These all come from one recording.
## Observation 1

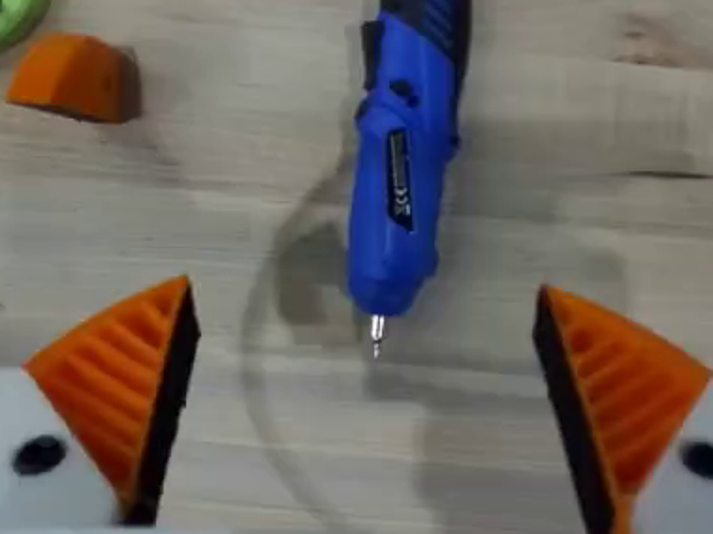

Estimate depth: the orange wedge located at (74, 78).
12.3in or so.
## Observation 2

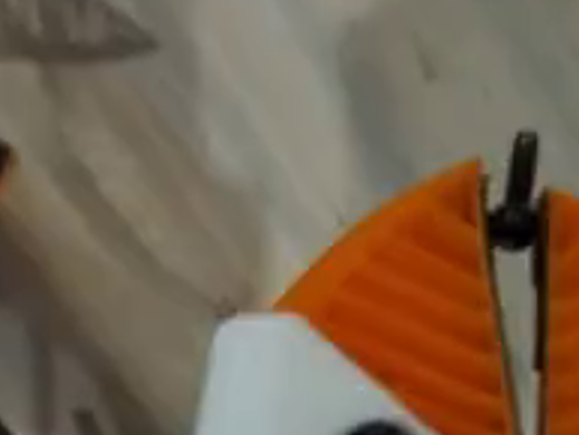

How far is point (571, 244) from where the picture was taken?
Somewhere near 6.8in.
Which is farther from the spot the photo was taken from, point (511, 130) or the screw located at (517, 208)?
Point (511, 130) is the farther one.
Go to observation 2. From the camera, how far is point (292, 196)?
About 18.1in from the camera.
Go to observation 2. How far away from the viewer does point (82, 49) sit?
That's 17.3in.
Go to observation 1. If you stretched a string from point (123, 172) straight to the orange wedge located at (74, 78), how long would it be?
approx 3.1in
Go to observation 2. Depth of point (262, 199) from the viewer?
18.2in from the camera.
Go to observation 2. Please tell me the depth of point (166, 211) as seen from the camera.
The camera is 18.4in from point (166, 211).
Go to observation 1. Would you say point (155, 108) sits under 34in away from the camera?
yes
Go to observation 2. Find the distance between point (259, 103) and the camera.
Approximately 17.5in.
